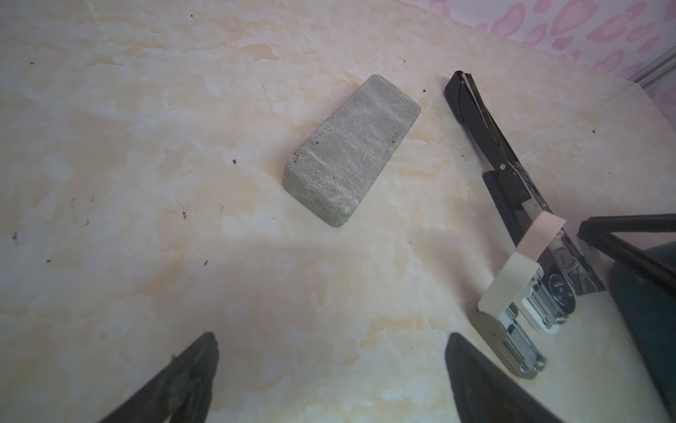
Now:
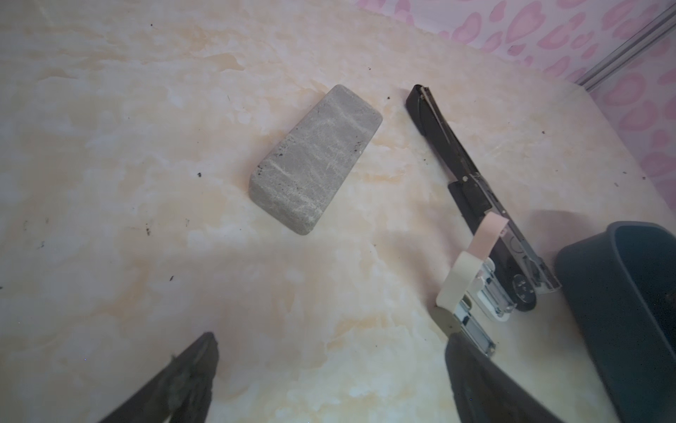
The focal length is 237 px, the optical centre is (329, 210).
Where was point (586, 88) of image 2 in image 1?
[642, 85]
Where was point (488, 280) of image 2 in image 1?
[535, 287]
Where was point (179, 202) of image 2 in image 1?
[215, 187]
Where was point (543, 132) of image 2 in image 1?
[594, 131]
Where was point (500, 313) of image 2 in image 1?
[548, 324]
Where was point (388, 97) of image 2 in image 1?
[423, 90]
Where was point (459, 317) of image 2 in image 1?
[505, 325]
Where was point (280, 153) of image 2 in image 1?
[316, 141]
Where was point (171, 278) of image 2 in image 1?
[206, 263]
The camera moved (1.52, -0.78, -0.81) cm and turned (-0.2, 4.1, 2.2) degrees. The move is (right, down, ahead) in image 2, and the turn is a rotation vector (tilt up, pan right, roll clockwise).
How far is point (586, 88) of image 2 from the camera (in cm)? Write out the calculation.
Same point in image 1: (642, 85)
Lens distortion: small, but non-square pixels can throw off triangulation
Estimated depth: about 63.7 cm
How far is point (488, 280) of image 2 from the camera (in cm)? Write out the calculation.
Same point in image 1: (535, 287)
Lens distortion: small
With the camera's turn undone = (535, 287) rotated by (0.2, -4.1, -2.2) degrees = (509, 275)
Shift in x = 509 - 488 = 21 px
Pixels from centre = 509 - 329 = 180 px
Depth = (focal length * move right - pixels from centre * move ahead) / shift = (237 * 1.52 - 180 * (-0.81)) / 21 = (360.24 - (-145.8)) / 21 = 506.04 / 21 = 24.1 cm
